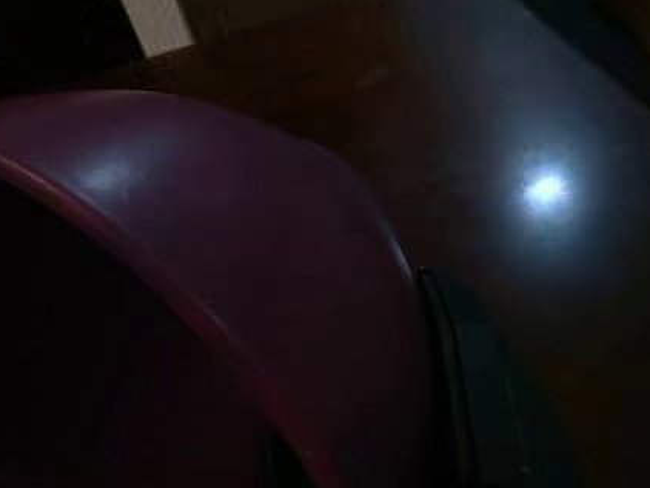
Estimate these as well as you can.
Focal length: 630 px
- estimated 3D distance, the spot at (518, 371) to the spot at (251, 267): 3.5 centimetres
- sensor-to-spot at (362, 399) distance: 6.5 centimetres
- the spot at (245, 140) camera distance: 7.8 centimetres
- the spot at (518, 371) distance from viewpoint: 7.6 centimetres
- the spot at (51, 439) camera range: 13.8 centimetres
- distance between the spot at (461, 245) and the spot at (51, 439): 20.0 centimetres
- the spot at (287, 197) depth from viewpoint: 7.5 centimetres
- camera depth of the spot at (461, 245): 29.1 centimetres
